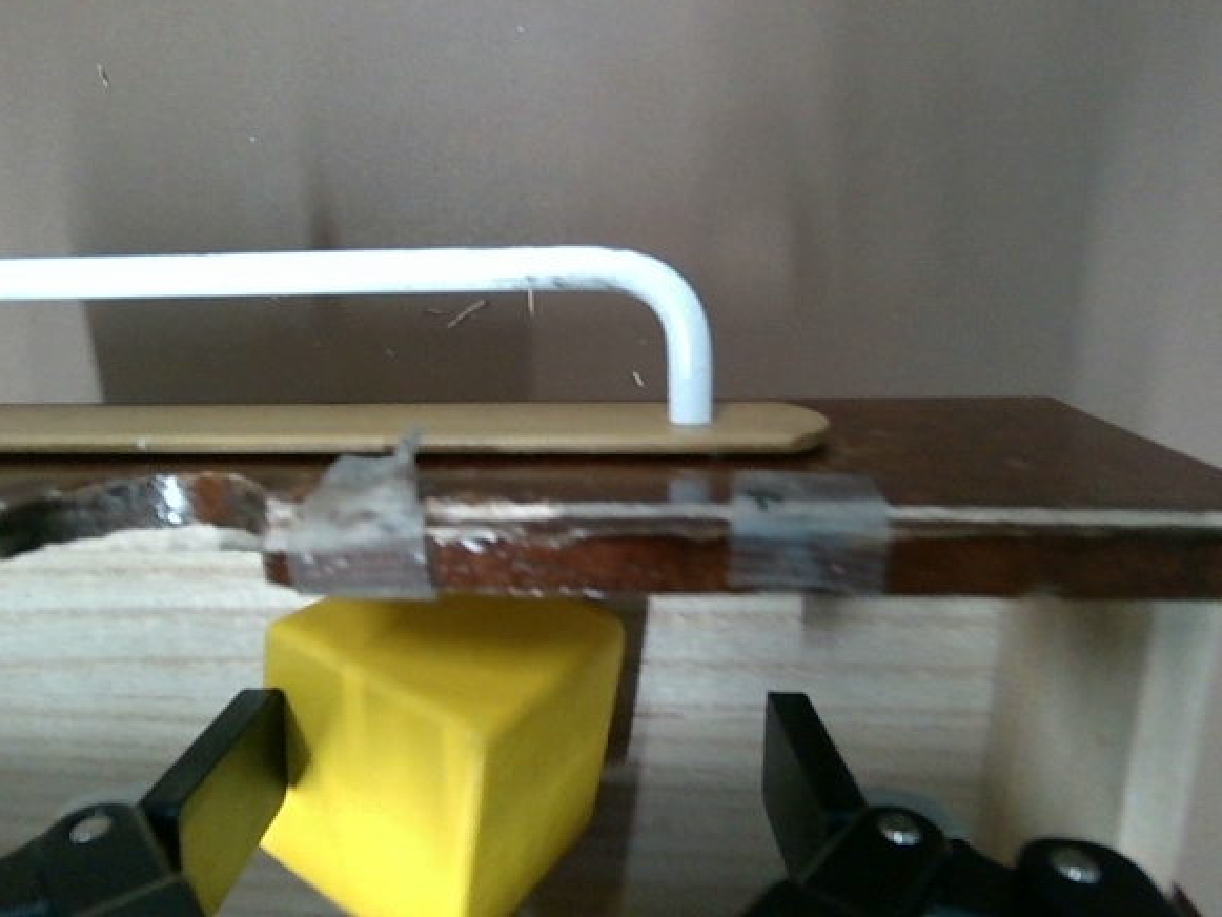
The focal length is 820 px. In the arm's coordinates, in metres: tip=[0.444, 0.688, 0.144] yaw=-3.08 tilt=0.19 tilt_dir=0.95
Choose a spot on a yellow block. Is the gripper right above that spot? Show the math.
Yellow block: at (446, 760)
Where the gripper would land: (534, 711)
Gap right in the picture ≈ -0.007 m
Gap up in the picture ≈ 0.013 m (measured in the arm's xy plane; from this camera angle, the point appears below the landing spot)
Picture right, in the arm's axes = (cos(yaw), sin(yaw)) = (cos(-3.08), sin(-3.08)) = (-0.998, -0.062)
Picture up, in the arm's axes = (-sin(yaw), cos(yaw)) = (0.062, -0.998)
Move = gap right × picture right + gap up × picture up = -0.007 × (-0.998, -0.062) + 0.013 × (0.062, -0.998) = (0.008, -0.013) m
Goal = tip + move = (0.444, 0.688) + (0.008, -0.013) = (0.452, 0.675) m
Distance to move = √(0.008² + (-0.013)²) = 0.015 m
Lined up (within 0.02 m)? 0.015 < 0.02, so yes
